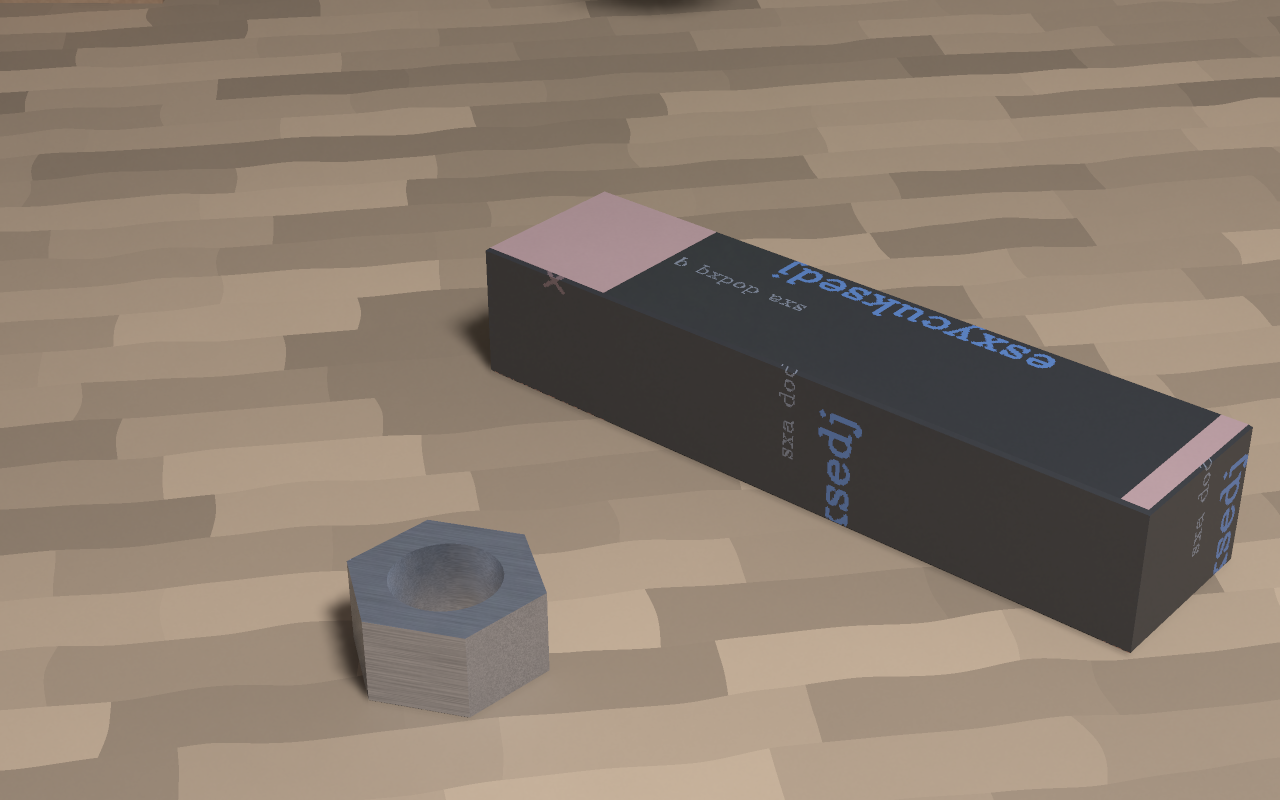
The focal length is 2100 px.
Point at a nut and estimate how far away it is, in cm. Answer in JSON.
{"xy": [448, 643], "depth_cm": 42.3}
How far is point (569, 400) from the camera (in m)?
0.539
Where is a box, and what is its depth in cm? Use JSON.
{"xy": [876, 413], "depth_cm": 47.0}
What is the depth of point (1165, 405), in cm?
46.7
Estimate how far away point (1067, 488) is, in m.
0.442
